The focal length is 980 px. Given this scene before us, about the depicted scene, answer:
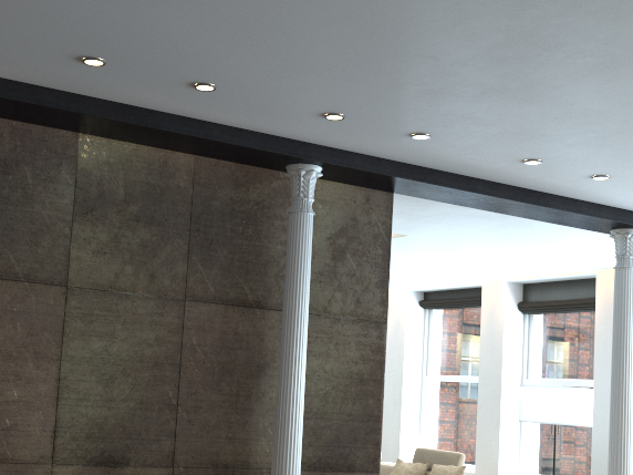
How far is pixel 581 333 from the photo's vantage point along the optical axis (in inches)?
452

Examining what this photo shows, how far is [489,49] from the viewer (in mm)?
4320

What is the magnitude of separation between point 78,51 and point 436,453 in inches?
322

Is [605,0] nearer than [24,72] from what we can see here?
Yes

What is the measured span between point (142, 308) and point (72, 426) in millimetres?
804

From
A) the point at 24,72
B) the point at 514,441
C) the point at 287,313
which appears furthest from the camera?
the point at 514,441

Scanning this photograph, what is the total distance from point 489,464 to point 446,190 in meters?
6.11

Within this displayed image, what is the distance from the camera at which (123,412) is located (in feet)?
18.4

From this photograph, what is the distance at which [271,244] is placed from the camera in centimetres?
628

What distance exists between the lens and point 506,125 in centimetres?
546

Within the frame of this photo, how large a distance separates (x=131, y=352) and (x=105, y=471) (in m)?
0.70

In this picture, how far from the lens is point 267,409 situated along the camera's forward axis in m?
6.14

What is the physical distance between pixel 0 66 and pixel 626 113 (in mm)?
3148

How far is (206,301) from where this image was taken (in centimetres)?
598

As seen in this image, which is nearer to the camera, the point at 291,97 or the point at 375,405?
the point at 291,97

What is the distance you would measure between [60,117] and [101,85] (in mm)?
403

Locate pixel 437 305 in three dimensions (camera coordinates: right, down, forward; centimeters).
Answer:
(162, 91, 1337)

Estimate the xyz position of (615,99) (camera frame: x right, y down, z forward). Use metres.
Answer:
(1.43, -0.66, 4.93)

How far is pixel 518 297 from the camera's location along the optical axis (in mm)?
12176

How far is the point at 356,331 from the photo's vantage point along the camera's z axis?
21.6 ft

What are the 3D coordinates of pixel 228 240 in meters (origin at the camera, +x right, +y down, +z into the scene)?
(-0.55, 0.02, 6.11)

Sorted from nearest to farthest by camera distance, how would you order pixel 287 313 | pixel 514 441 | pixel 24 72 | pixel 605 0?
pixel 605 0
pixel 24 72
pixel 287 313
pixel 514 441

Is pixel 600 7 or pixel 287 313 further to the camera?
pixel 287 313
